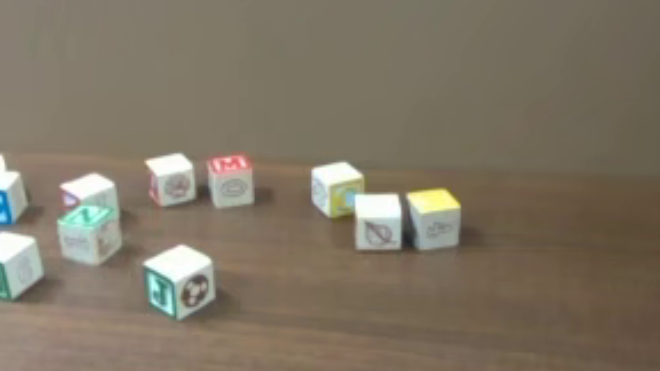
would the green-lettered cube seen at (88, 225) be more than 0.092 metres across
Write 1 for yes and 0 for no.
0
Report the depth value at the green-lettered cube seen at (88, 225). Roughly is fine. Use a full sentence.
From where the picture was taken, the green-lettered cube seen at (88, 225) is about 49 centimetres away.
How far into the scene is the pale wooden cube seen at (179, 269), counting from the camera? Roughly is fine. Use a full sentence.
Measured from the camera, the pale wooden cube seen at (179, 269) is 44 centimetres away.
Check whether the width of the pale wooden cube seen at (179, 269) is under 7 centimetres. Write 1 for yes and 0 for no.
1
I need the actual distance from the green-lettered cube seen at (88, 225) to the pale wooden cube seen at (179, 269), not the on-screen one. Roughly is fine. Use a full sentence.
Between the green-lettered cube seen at (88, 225) and the pale wooden cube seen at (179, 269), the distance is 9 centimetres.
